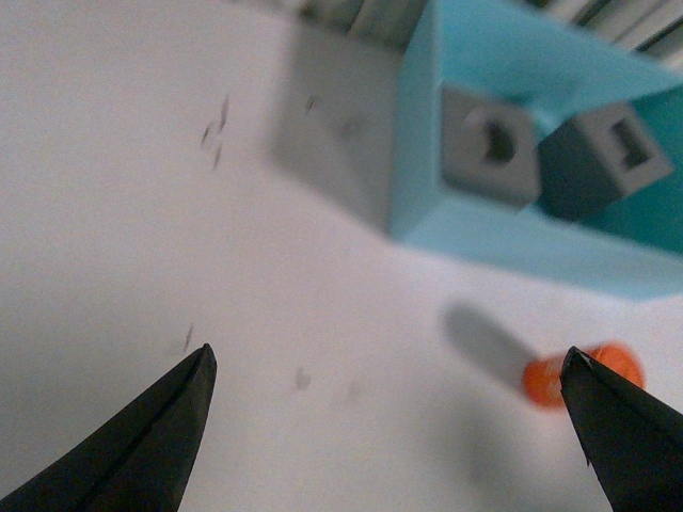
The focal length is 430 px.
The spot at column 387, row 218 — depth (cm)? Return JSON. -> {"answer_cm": 40.8}
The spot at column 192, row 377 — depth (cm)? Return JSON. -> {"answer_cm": 8.8}
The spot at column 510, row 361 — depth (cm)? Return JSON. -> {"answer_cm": 39.3}
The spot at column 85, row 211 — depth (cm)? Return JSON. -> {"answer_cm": 33.0}
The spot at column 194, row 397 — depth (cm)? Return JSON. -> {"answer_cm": 8.9}
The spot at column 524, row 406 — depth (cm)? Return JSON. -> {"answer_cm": 37.9}
